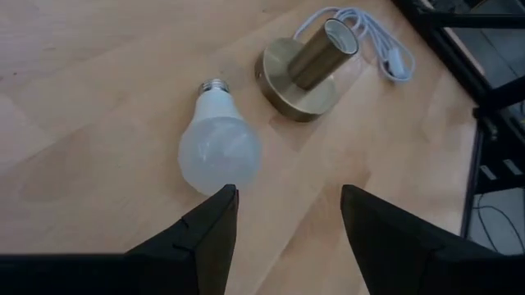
forward gap from the gripper tips along the gripper's pointing direction to the bulb at x=219, y=149 = 5.7cm.
the bulb at x=219, y=149 horizontal offset from tool tip = Left: 3.8cm.
